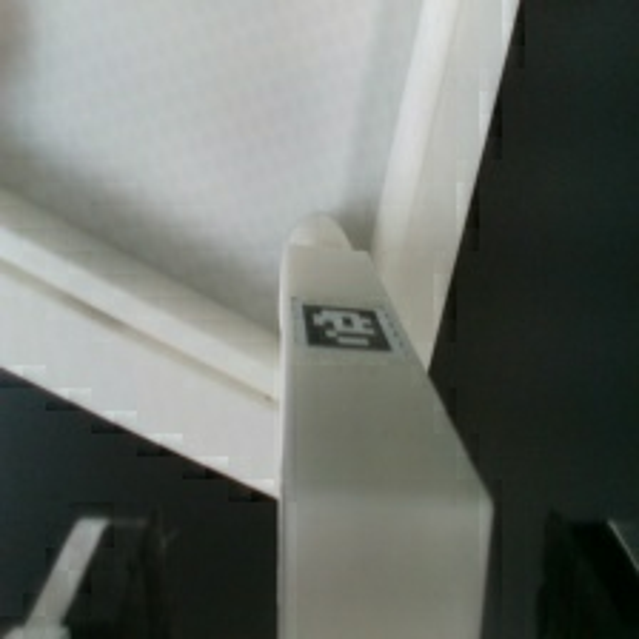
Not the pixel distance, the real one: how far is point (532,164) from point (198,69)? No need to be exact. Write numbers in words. fourteen centimetres
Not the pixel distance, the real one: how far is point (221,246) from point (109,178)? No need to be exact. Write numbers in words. five centimetres
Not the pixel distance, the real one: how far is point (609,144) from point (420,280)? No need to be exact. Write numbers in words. ten centimetres
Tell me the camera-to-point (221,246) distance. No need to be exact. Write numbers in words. nineteen centimetres
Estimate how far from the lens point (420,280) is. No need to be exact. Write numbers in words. eighteen centimetres
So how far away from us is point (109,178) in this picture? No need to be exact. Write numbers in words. eighteen centimetres
